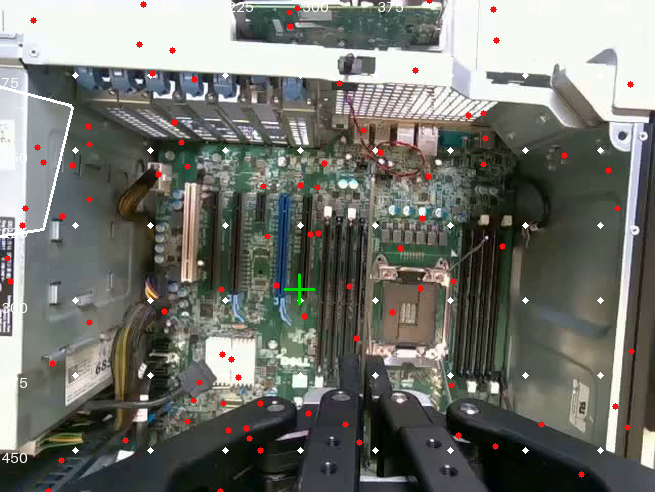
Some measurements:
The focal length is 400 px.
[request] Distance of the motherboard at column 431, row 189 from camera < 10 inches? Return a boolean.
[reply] false
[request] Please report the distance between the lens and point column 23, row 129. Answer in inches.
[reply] 8.3 inches
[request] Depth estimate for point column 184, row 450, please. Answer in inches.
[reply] 3.2 inches
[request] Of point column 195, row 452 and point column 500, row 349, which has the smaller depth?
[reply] point column 195, row 452
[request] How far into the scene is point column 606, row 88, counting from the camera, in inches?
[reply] 8.5 inches
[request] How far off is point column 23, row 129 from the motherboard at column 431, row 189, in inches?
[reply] 11.6 inches
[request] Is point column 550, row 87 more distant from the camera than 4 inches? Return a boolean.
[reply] true
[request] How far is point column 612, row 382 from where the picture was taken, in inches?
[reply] 8.9 inches
